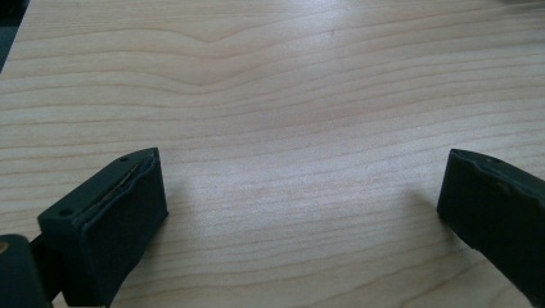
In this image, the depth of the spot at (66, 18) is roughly 13.8 cm.
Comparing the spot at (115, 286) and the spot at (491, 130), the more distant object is the spot at (491, 130).
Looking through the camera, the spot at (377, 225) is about 9.4 cm away.
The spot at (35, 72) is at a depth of 12.4 cm.
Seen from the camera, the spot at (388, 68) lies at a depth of 12.2 cm.
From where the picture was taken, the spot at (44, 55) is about 12.8 cm away.
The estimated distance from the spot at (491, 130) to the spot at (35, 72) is 19.5 cm.
